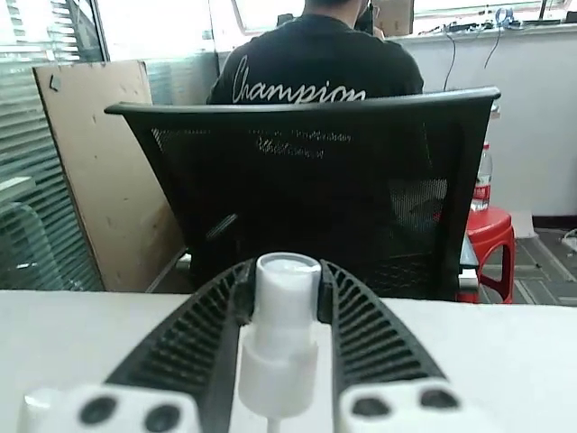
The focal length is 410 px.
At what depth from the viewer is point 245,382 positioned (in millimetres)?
136

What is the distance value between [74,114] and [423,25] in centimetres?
156.1

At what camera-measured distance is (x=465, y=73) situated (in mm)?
1884

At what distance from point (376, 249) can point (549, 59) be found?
1699 mm

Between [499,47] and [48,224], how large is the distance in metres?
1.886

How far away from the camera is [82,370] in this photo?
1.229 ft

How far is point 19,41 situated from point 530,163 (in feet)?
6.689

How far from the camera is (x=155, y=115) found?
0.540 metres

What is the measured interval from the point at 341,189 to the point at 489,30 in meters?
1.649

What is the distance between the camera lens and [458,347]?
0.368 metres

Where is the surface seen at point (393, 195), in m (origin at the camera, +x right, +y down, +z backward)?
(0.135, -0.030, -0.570)

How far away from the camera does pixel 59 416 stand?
0.070m

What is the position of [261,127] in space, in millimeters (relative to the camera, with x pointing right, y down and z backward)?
(-47, -117, -531)

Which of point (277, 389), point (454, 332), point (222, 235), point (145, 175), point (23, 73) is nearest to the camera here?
point (277, 389)

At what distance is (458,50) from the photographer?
1.857m

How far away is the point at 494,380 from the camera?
1.093 ft

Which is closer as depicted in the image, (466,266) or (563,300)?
(466,266)

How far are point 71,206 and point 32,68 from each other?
352 mm

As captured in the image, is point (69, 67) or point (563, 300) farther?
point (563, 300)

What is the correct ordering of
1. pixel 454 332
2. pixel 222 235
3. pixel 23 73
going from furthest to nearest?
1. pixel 23 73
2. pixel 222 235
3. pixel 454 332

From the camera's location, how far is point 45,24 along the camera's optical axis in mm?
1054

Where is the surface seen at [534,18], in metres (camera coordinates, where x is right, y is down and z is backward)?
(1.054, -0.883, -1.807)

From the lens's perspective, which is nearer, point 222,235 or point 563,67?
point 222,235
